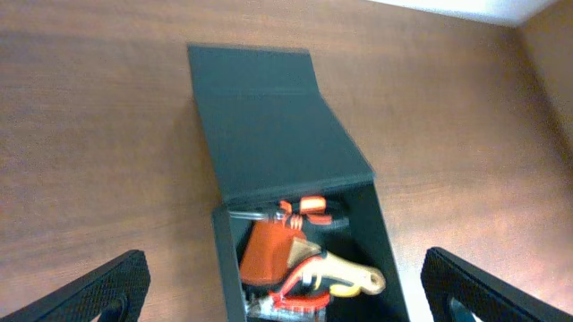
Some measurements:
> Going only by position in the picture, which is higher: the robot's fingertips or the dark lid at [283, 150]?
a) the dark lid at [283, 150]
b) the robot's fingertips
a) the dark lid at [283, 150]
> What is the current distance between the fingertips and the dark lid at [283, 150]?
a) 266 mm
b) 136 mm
a) 266 mm
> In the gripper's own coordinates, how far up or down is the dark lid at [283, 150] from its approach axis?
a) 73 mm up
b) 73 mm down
b) 73 mm down
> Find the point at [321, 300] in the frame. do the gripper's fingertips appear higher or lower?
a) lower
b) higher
b) higher
